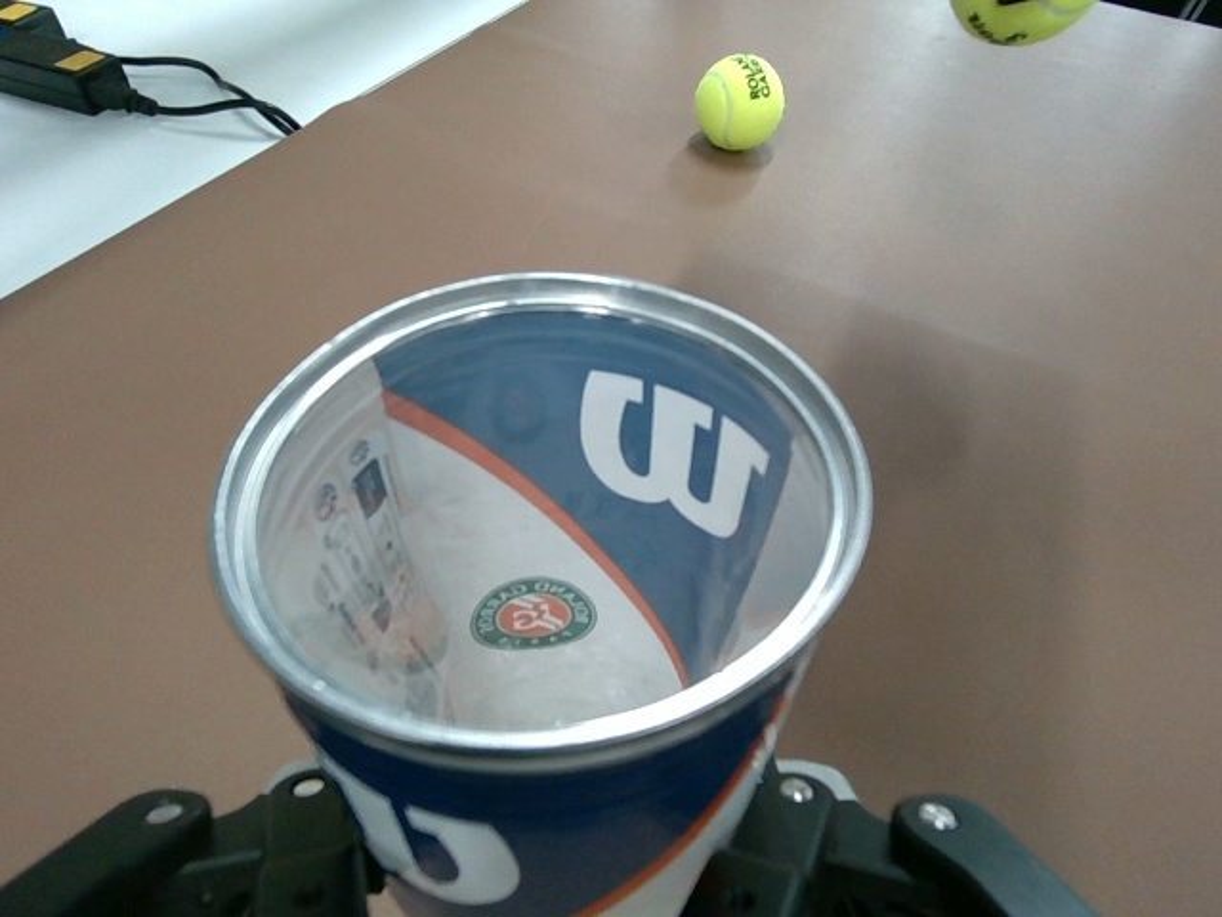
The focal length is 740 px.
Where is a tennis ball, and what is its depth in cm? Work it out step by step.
Pixel: (739, 94)
Endpoints: (739, 54), (739, 149)
Size in pixels = 149 - 54 = 95 px
Actual size ≈ 6.7 cm
Distance = focal length × actual size / size in pixels = 740 × 6.7 / 95 = 52.2 cm
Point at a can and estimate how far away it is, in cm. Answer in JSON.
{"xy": [541, 530], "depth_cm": 16.1}
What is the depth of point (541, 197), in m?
0.51
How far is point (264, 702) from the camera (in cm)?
27.6
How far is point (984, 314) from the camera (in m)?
0.47
